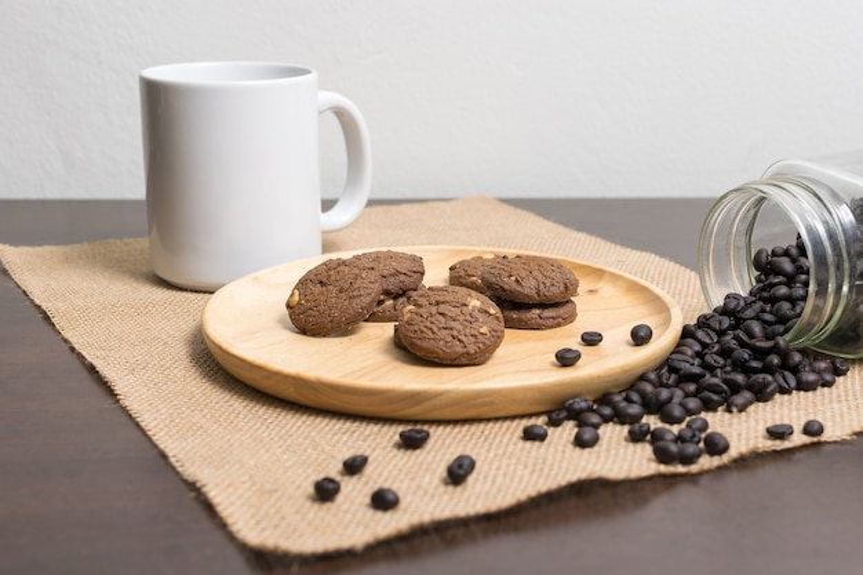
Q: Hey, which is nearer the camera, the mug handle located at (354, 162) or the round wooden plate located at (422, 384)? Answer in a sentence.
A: The closer one is the round wooden plate.
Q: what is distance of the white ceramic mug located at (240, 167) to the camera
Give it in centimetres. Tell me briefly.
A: Estimated at 75.5 cm.
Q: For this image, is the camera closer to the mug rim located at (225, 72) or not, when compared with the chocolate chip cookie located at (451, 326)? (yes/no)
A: no
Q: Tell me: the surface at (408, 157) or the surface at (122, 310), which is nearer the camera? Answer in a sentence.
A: Pretty sure it's the surface at (122, 310).
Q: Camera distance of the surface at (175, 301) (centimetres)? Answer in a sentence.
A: It's 75.9 cm away.
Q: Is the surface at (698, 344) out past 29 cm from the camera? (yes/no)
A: yes
